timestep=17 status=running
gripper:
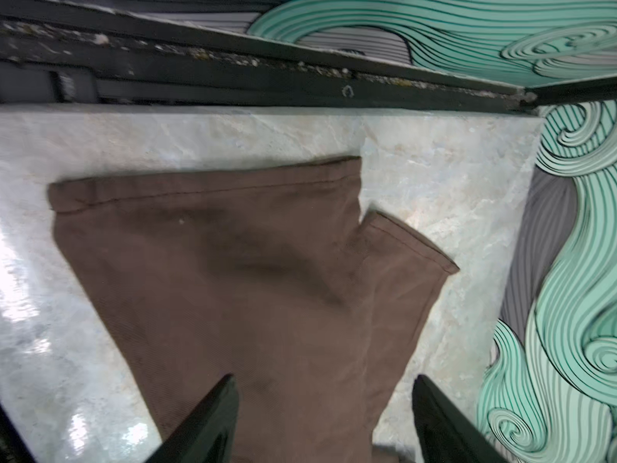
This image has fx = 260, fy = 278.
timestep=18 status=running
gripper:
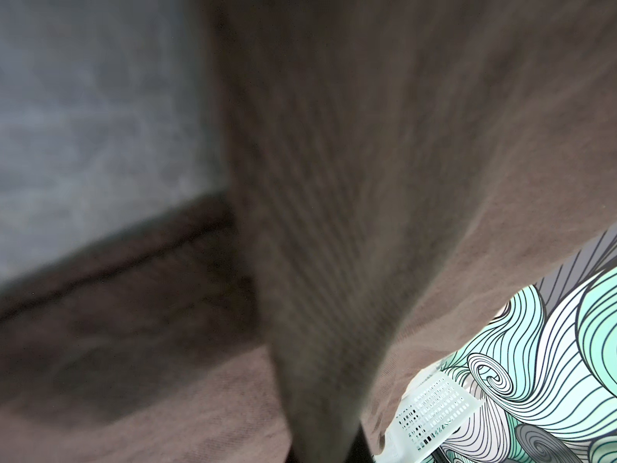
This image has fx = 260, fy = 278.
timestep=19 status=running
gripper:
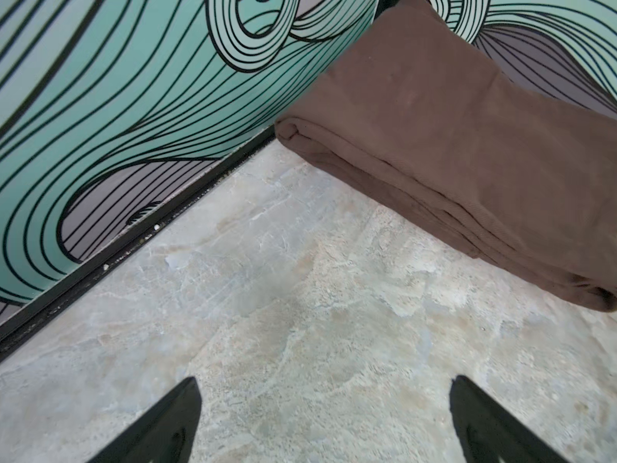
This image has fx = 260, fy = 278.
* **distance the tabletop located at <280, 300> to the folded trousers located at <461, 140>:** 0.240 m
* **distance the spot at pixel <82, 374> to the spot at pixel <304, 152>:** 0.225 m
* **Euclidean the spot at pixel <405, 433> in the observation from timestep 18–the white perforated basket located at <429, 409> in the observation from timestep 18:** 0.081 m
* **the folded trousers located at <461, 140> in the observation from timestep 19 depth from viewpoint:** 0.267 m
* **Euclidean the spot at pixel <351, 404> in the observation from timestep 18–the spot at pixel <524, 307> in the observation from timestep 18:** 0.529 m
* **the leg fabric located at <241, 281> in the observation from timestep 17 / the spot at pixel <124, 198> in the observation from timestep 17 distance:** 0.088 m
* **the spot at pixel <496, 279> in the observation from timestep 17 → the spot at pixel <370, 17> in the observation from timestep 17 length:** 0.520 m
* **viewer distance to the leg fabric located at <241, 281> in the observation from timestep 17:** 0.201 m
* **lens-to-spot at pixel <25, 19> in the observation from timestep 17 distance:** 0.161 m
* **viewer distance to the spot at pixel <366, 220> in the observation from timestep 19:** 0.246 m
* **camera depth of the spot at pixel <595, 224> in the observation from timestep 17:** 0.429 m
